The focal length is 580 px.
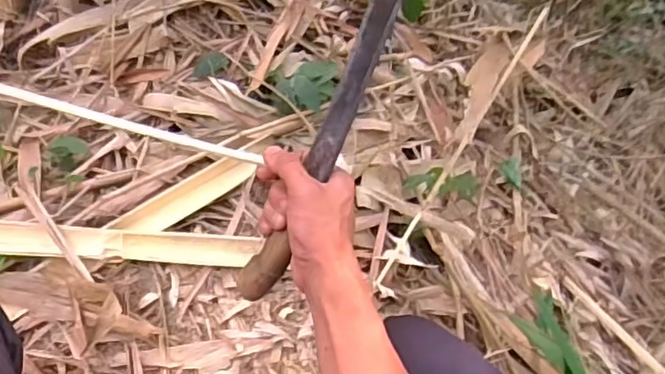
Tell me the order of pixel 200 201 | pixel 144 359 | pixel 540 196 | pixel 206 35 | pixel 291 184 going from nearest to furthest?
1. pixel 291 184
2. pixel 144 359
3. pixel 200 201
4. pixel 206 35
5. pixel 540 196

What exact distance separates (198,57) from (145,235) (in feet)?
1.189

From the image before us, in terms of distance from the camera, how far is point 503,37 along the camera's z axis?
4.247ft

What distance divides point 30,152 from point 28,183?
3.12 inches

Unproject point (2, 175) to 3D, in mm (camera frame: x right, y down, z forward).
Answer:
(-522, -18, 860)

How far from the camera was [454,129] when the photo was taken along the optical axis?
3.880 ft

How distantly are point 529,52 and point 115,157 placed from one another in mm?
857

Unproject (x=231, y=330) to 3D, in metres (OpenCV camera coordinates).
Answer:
(-0.146, 0.204, 0.805)

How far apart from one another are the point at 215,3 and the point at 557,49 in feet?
6.506

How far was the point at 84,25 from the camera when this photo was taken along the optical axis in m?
0.978

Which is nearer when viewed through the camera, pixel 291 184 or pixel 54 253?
pixel 291 184

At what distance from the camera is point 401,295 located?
89.2 centimetres

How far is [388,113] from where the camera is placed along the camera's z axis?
40.85 inches

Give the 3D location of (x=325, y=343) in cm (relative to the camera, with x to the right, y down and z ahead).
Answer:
(-0.7, 12.0, 44.2)

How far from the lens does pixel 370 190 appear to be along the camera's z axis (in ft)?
2.957

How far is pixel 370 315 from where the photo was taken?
438mm

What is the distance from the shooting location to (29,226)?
2.552 feet

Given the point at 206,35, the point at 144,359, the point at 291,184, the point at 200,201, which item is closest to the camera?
the point at 291,184

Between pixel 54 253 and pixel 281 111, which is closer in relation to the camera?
pixel 54 253

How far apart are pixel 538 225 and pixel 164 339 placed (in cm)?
85.2

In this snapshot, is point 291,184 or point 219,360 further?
point 219,360

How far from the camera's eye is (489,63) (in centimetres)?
127.9

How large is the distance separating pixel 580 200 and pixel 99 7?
1.364m
